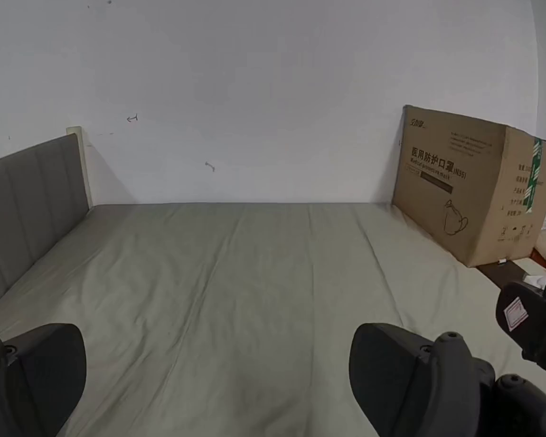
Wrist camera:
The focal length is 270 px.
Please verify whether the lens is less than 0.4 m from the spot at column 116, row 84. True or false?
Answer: false
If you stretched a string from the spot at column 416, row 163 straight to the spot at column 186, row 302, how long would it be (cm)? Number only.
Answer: 111.0
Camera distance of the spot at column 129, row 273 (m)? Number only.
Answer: 0.662
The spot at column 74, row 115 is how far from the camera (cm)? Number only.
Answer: 90.4
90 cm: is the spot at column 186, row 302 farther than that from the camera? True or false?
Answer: false
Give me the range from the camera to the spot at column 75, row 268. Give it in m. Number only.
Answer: 0.640
